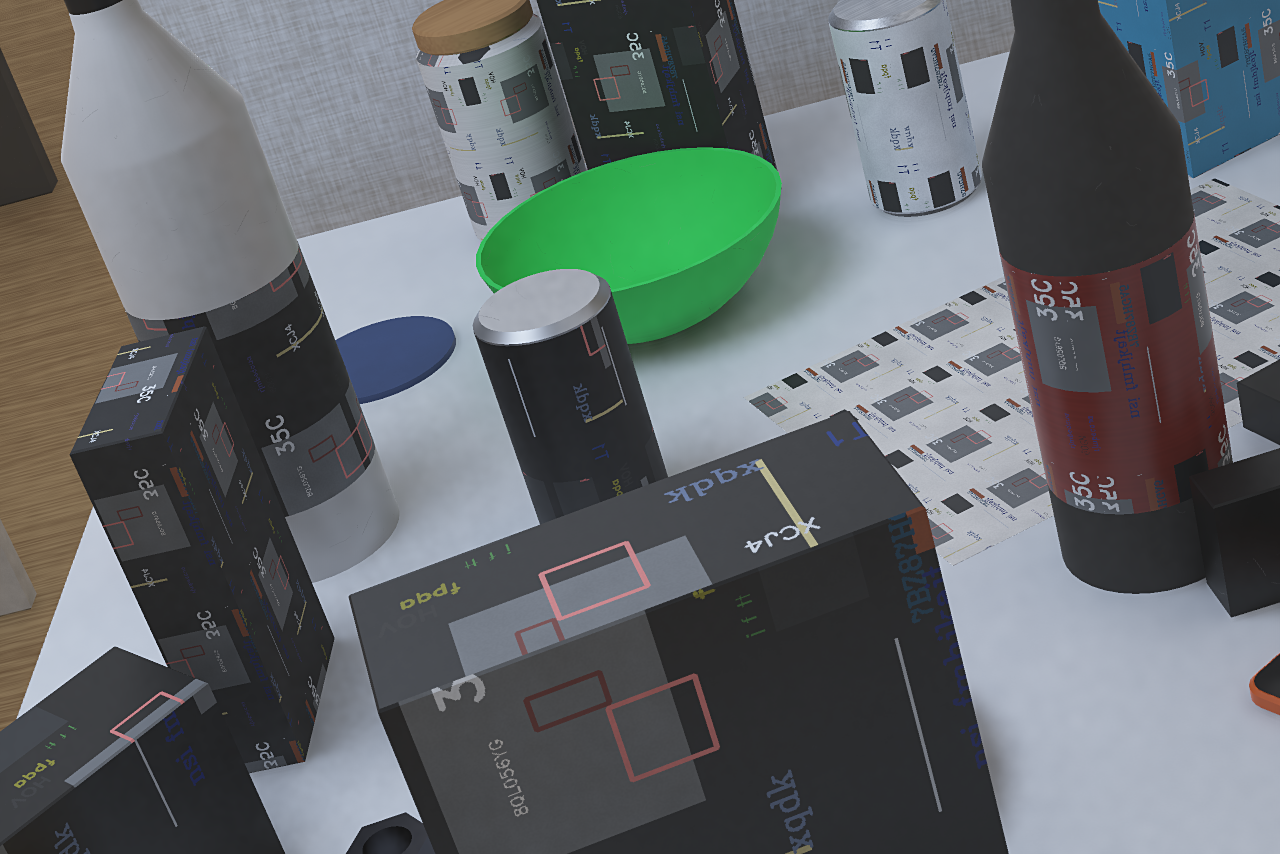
The distance between the lens and the bowl located at (646, 233) is 129 cm.
The distance from the camera to the can located at (568, 390) is 99 cm.
The estimated depth of the jar located at (496, 103) from the camera is 131 cm.
Pixel (607, 292) has a depth from the camera of 100 cm.
From the lens, pixel (902, 344) is about 113 cm away.
Checking pixel (189, 634) against pixel (960, 102), the farther from the camera turns out to be pixel (960, 102).
